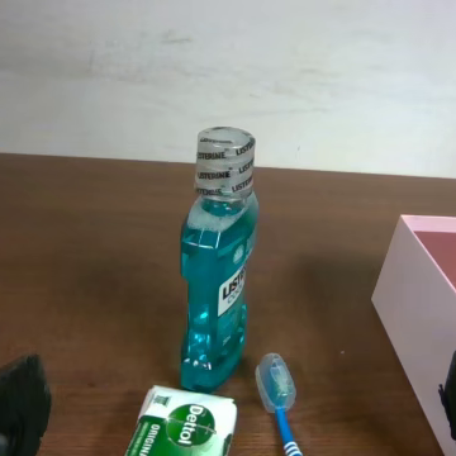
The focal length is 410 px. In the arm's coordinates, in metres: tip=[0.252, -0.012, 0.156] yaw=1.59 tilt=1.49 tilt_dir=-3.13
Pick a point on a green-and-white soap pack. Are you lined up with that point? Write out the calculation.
Green-and-white soap pack: pixel (186, 423)
Going straight down, the gripper lands: below the image
Error right in the image: about -0.022 m
Error up in the image: about 0.075 m
Image right, in the arm's axes = (cos(yaw), sin(yaw)) = (cos(1.59), sin(1.59)) = (-0.019, 1.000)
Image up, in the arm's axes = (-sin(yaw), cos(yaw)) = (-1.000, -0.019)
Move = error right * image right + error up * image up = -0.022 * (-0.019, 1.000) + 0.075 * (-1.000, -0.019) = (-0.075, -0.023) m
Goal = tip + move = (0.252, -0.012) + (-0.075, -0.023) = (0.177, -0.035) m
Distance to move = sqrt((-0.075)^2 + (-0.023)^2) = 0.078 m
Lined up (within 0.02 m)? 0.078 >= 0.02, so no
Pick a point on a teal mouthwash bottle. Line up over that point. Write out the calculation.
Teal mouthwash bottle: pixel (222, 215)
Going straight down, the gripper lands: below the image
Error right in the image: about -0.012 m
Error up in the image: about 0.131 m
Image right, in the arm's axes = (cos(yaw), sin(yaw)) = (cos(1.59), sin(1.59)) = (-0.019, 1.000)
Image up, in the arm's axes = (-sin(yaw), cos(yaw)) = (-1.000, -0.019)
Move = error right * image right + error up * image up = -0.012 * (-0.019, 1.000) + 0.131 * (-1.000, -0.019) = (-0.131, -0.014) m
Goal = tip + move = (0.252, -0.012) + (-0.131, -0.014) = (0.121, -0.026) m
Distance to move = sqrt((-0.131)^2 + (-0.014)^2) = 0.132 m
Already lined up (within 0.02 m)? 0.132 >= 0.02, so no
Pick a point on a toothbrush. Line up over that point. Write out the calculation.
Toothbrush: pixel (272, 378)
Going straight down, the gripper lands: below the image
Error right in the image: about 0.030 m
Error up in the image: about 0.120 m
Image right, in the arm's axes = (cos(yaw), sin(yaw)) = (cos(1.59), sin(1.59)) = (-0.019, 1.000)
Image up, in the arm's axes = (-sin(yaw), cos(yaw)) = (-1.000, -0.019)
Move = error right * image right + error up * image up = 0.030 * (-0.019, 1.000) + 0.120 * (-1.000, -0.019) = (-0.121, 0.028) m
Goal = tip + move = (0.252, -0.012) + (-0.121, 0.028) = (0.131, 0.016) m
Distance to move = sqrt((-0.121)^2 + 0.028^2) = 0.124 m
Already lined up (within 0.02 m)? 0.124 >= 0.02, so no
